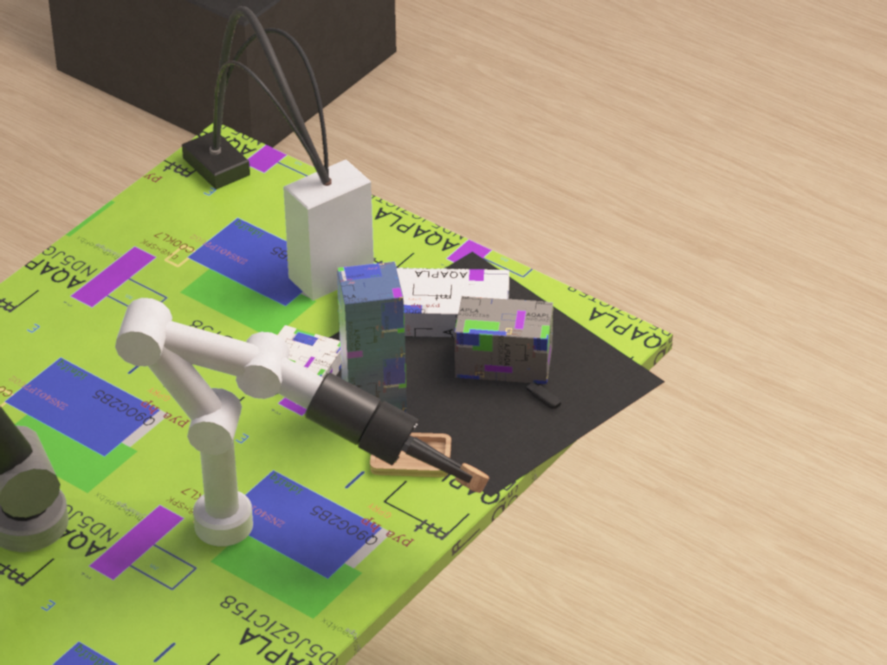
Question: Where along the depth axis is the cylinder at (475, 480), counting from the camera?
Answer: 3.35 metres.

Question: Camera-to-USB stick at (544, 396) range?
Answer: 3.64 metres.

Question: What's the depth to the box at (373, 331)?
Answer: 3.52 metres.

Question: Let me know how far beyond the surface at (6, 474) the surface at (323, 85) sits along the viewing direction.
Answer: 1.77 metres.

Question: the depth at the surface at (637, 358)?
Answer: 3.71 metres.

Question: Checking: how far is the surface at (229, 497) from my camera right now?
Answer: 3.43 metres.

